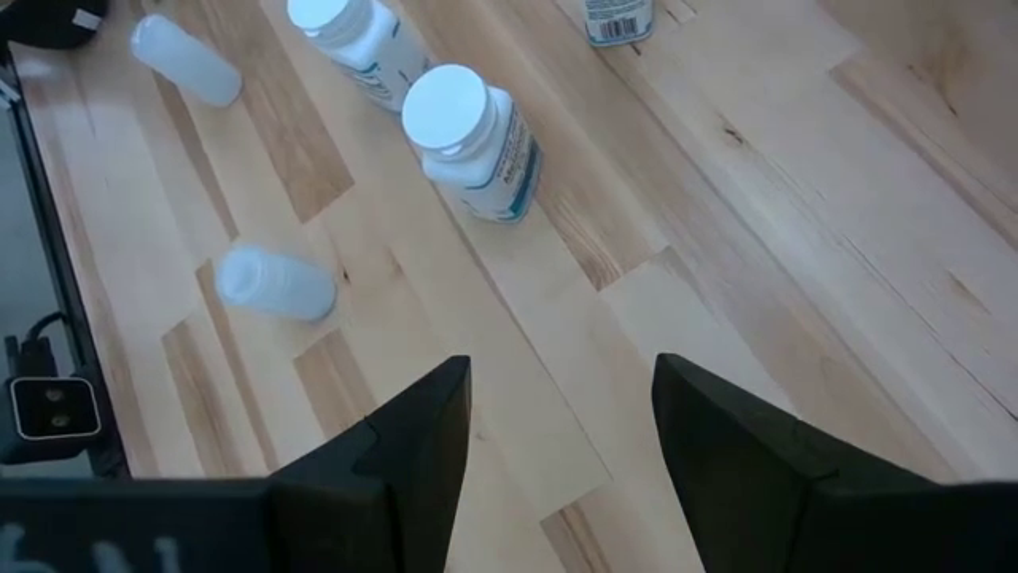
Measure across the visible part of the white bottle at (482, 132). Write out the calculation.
True size: about 4.9 cm
Edge pixels: (443, 182), (510, 98)
Size in the image = sqrt((510 - 443)^2 + (182 - 98)^2) = 107 px
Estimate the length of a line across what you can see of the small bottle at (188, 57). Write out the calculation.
True size: about 3.3 cm
Edge pixels: (172, 82), (200, 41)
Size in the image = sqrt((200 - 172)^2 + (82 - 41)^2) = 50 px
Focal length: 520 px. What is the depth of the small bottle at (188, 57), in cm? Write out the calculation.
Distance from the camera = focal length * true size / size in the image = 520 * 3.3 / 50 = 34.3 cm
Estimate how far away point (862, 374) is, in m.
0.227
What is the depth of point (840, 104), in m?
0.252
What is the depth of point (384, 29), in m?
0.269
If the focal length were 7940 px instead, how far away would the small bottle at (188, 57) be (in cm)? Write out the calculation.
Distance from the camera = focal length * true size / size in the image = 7940 * 3.3 / 50 = 524.0 cm
